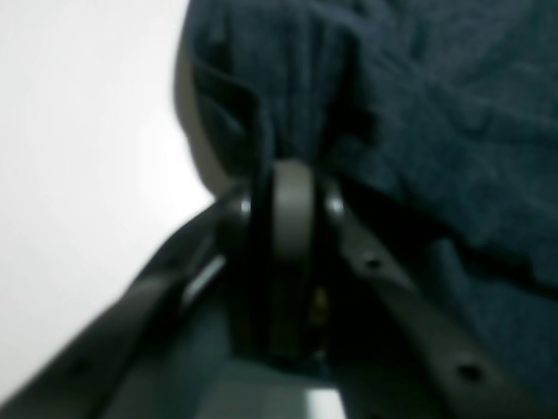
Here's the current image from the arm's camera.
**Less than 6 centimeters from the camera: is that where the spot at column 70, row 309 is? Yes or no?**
No

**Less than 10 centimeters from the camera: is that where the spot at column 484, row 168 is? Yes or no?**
No

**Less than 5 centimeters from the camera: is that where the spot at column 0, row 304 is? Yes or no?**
No

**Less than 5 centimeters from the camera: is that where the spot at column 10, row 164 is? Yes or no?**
No

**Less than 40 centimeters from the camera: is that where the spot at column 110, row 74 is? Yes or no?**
Yes

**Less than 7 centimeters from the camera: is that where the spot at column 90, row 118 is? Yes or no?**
No

